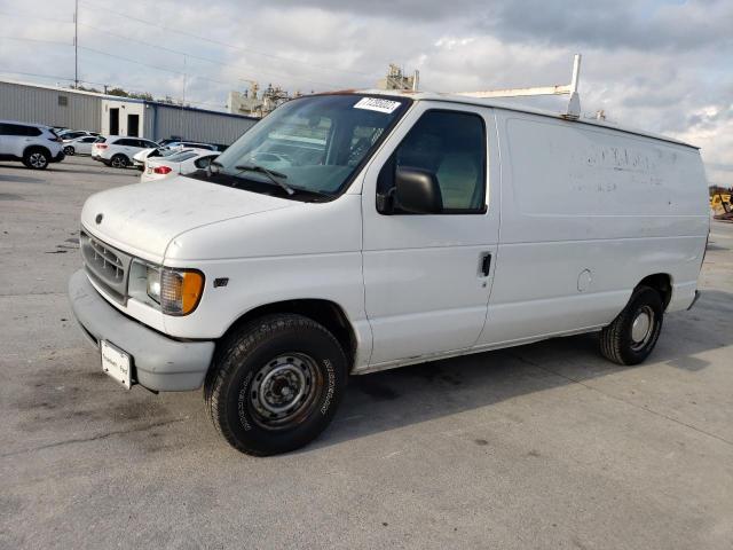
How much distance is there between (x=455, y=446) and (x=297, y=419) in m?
1.03

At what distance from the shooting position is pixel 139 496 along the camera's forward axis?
300cm

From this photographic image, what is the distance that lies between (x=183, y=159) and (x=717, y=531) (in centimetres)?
1901

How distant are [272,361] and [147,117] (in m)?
45.2

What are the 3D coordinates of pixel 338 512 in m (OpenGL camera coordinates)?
(-0.14, -1.17, -3.03)

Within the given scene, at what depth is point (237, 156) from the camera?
163 inches

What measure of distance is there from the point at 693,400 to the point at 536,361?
4.30ft

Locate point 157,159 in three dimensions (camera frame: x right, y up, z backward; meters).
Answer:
(-6.07, 3.34, -17.86)

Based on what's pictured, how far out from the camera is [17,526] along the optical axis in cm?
269

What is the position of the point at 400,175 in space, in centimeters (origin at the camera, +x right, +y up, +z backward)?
(19, 55, -344)

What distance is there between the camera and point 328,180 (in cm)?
353

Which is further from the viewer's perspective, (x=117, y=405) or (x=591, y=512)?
(x=117, y=405)

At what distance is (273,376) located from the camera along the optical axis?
339cm

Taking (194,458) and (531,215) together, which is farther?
(531,215)

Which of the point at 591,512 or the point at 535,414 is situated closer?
the point at 591,512

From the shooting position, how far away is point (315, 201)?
3.36 meters

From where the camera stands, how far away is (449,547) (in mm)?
2855

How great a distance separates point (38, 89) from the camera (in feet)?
153

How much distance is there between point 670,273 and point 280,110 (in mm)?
3908

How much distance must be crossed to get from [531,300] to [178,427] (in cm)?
259

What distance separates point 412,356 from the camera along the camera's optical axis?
156 inches
